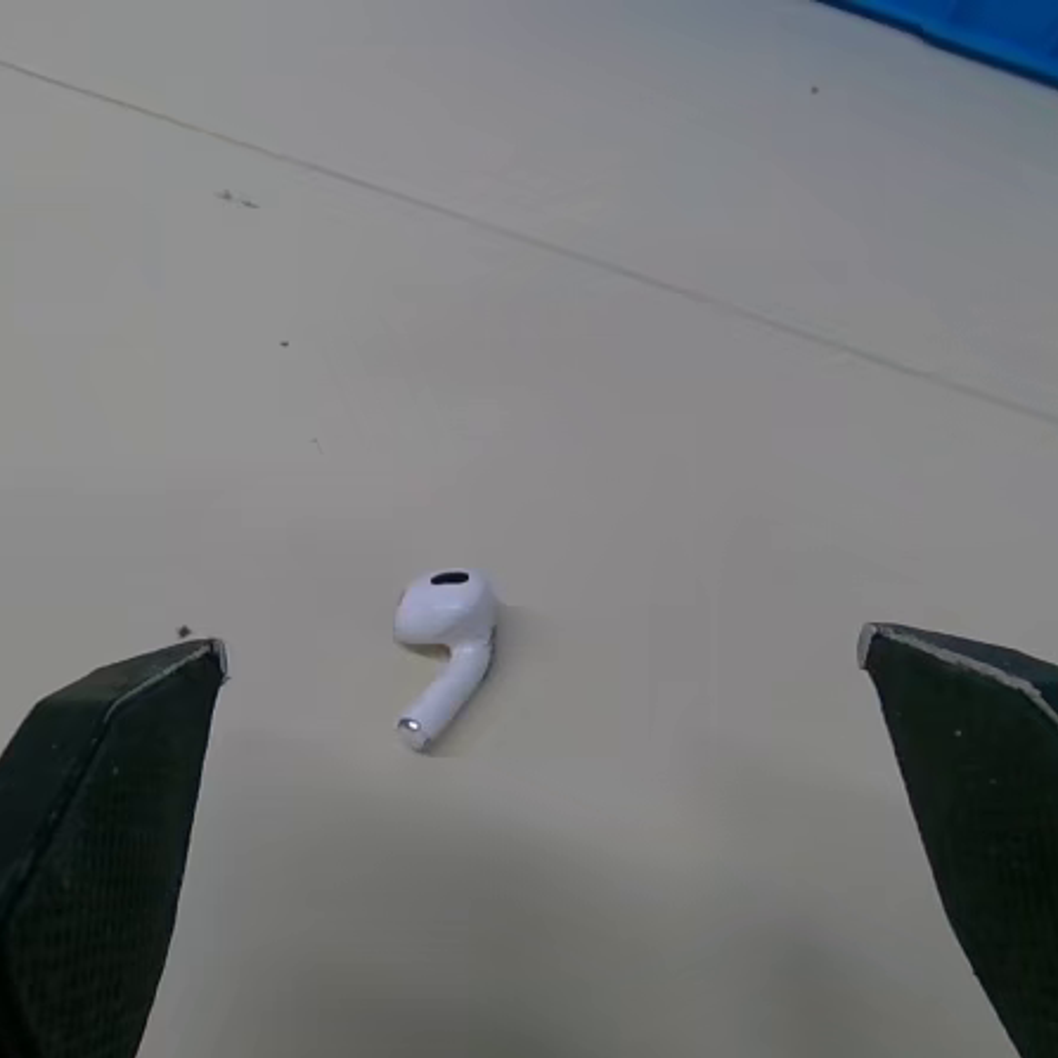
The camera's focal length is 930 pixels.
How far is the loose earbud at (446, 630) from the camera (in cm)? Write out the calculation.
Real span ≈ 2.7 cm
Edges: (446, 571), (446, 730)
Span in the image = 730 - 571 = 159 px
Depth = focal length × real span / span in the image = 930 × 2.7 / 159 = 15.8 cm
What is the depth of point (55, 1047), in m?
0.062
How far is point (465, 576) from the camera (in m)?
0.160
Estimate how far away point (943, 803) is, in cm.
8.6
